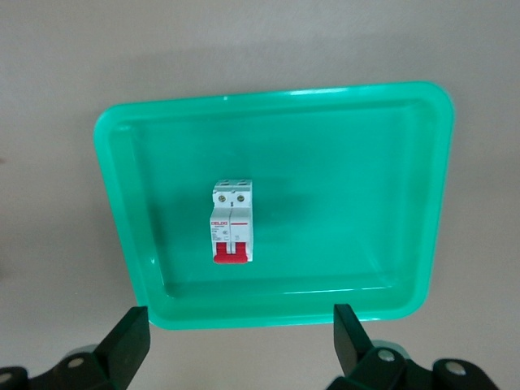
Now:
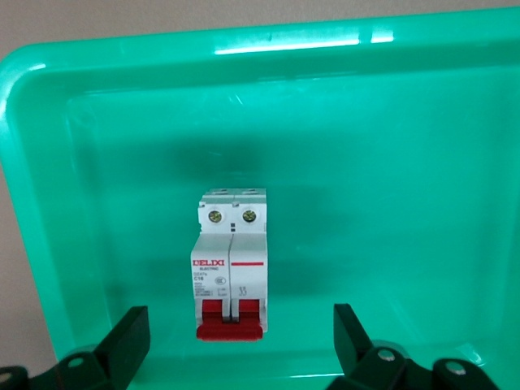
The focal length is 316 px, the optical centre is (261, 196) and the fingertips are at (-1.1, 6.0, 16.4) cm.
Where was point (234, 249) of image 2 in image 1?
[232, 216]
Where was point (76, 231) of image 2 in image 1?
[139, 204]
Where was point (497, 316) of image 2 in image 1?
[399, 256]
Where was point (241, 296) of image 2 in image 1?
[236, 240]
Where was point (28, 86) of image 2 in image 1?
[113, 126]
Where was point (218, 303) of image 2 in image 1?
[224, 244]
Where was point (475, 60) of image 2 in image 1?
[378, 105]
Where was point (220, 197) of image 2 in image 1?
[224, 186]
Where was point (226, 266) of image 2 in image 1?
[228, 225]
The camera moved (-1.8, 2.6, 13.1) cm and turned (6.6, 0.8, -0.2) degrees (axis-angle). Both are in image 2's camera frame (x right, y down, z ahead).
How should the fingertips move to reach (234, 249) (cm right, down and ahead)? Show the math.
Match in image 1: (232, 216)
Lens distortion: small
Corrected for the turn = (232, 216) rotated by (-6.6, -0.8, 0.2) degrees = (227, 253)
Shift in x = 227 - 234 = -7 px, too small to triangulate
Depth ~ 15.3 cm
Right of the camera = (x - centre x) * depth / focal length = (234 - 261) * 15.3 / 316 = -1.3 cm
Down from the camera = (y - centre y) * depth / focal length = (249 - 196) * 15.3 / 316 = 2.6 cm
From the fingertips = (right, down, depth) - fingertips = (-1.3, 2.6, 15.3) - (-1.1, 6.0, 16.4) = (-0.2, -3.4, -1.1) cm
Between the fingers? no
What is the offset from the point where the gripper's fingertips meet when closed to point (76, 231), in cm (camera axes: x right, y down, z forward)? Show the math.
Match in image 1: (139, 204)
Lens distortion: small
Corrected for the turn = (139, 204) rotated by (-6.6, -0.8, 0.2) degrees = (133, 240)
Shift in x = 133 - 76 = 57 px
Pixels from centre = 133 - 261 = -128 px
Depth = (focal length * move right - pixels from centre * move ahead) / shift = (316 * (-1.8) - (-128) * 13.1) / 57 = (-568.8 - (-1676.8)) / 57 = 1108 / 57 = 19.4 cm
Right of the camera ~ -11.5 cm
Down from the camera ~ 2.2 cm
From the fingertips = (right, down, depth) - fingertips = (-11.5, 2.2, 19.4) - (-1.1, 6.0, 16.4) = (-10.4, -3.8, 3.0) cm
Between the fingers? no
